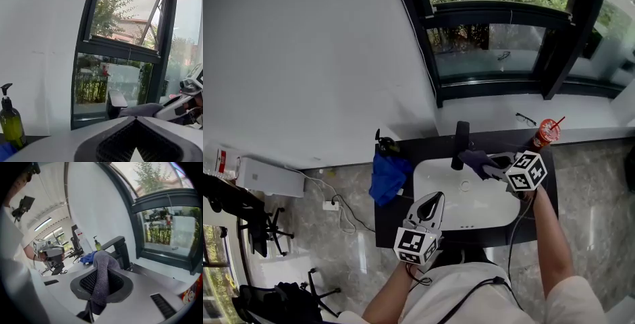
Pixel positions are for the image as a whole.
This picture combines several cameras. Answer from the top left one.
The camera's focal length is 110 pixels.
1. Between the spot at 192,20 and the spot at 80,55, how far is it?
A) 65 in
B) 122 in
A)
2. From the spot at 79,122, how far is the spot at 149,78?
A) 15 in
B) 11 in
C) 31 in
D) 22 in
C)
3. Can you measure the spot at 104,61 to the spot at 181,120?
A) 101 in
B) 53 in
C) 28 in
D) 15 in
C)
4. Taking the spot at 181,120 as the closer one, how much farther is the spot at 79,122?
A) 26 in
B) 42 in
C) 68 in
A)
5. Which one is closer up, the spot at 131,151 or the spot at 192,20?
A) the spot at 192,20
B) the spot at 131,151
B)
6. What's the range from the camera to the spot at 149,78?
A) 24 in
B) 14 in
C) 41 in
C)
7. What depth would a depth sensor at the camera report for the spot at 80,55?
A) 31 in
B) 68 in
A)
